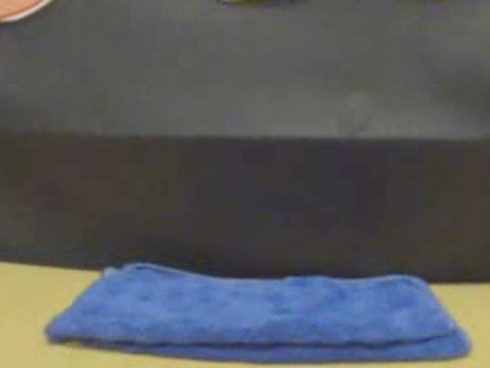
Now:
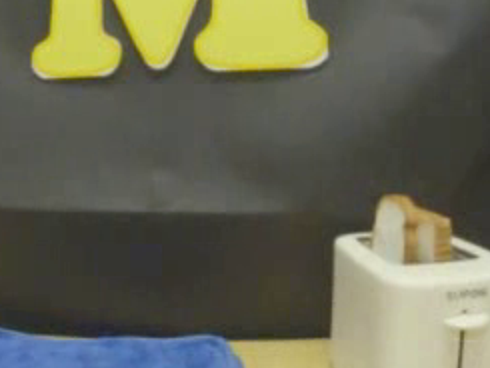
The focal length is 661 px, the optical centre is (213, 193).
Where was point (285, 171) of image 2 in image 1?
[489, 94]
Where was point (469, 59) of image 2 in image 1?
out of view
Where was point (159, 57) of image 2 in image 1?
out of view
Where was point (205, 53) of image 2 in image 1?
out of view
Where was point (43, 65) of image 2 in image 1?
out of view
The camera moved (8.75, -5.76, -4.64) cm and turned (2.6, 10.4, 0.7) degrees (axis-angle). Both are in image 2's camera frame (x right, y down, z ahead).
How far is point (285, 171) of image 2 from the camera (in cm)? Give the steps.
Match in image 1: (489, 94)
Lens distortion: too large to triangulate
Depth by eye ~ 73.3 cm
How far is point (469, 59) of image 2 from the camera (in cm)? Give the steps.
Match in image 1: out of view, so can't triangulate
Depth by eye ~ 66.0 cm
